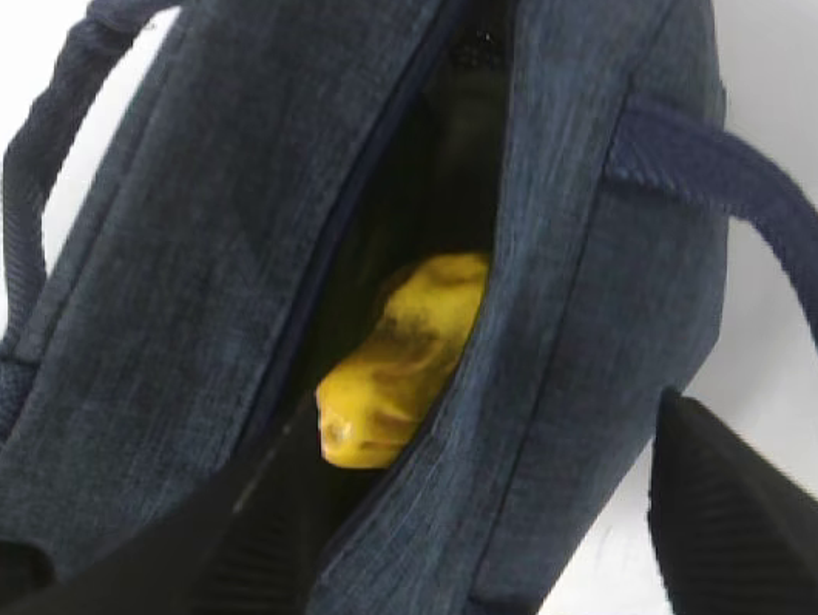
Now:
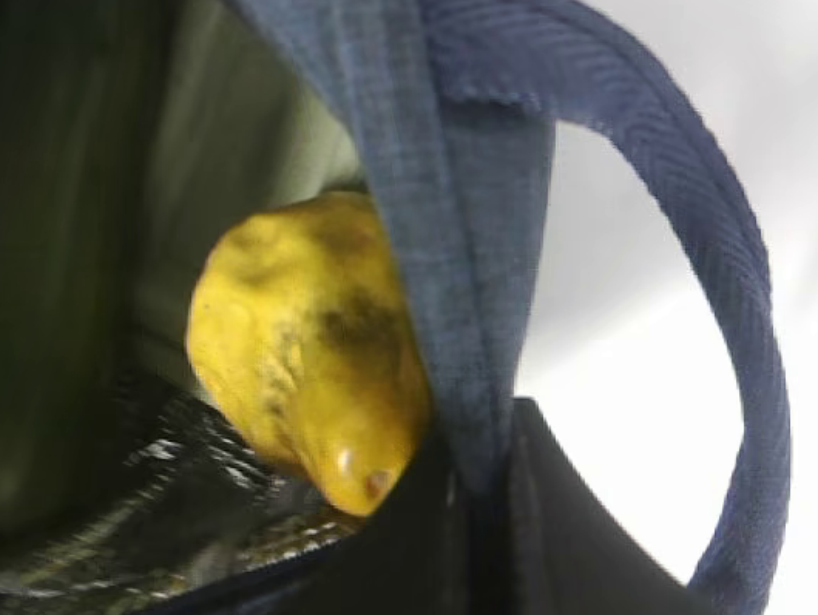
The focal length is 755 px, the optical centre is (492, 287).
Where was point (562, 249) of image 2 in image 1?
[802, 373]
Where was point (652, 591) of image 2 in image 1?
on the gripper
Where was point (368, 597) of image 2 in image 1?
on the gripper
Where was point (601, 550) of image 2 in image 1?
on the gripper
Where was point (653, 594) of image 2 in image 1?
on the gripper
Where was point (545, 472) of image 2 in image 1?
on the gripper
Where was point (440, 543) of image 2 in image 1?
on the gripper
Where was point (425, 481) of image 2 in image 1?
on the gripper
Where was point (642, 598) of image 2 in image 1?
on the gripper
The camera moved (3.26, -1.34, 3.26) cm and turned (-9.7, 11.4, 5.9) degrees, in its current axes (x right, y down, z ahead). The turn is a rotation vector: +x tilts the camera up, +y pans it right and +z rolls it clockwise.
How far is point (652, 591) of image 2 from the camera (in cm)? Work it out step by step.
In image 1: it moves with the camera, so can't triangulate
Estimated depth ≈ 7.0 cm
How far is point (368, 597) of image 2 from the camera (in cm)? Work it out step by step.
In image 1: it moves with the camera, so can't triangulate
Estimated depth ≈ 6.9 cm
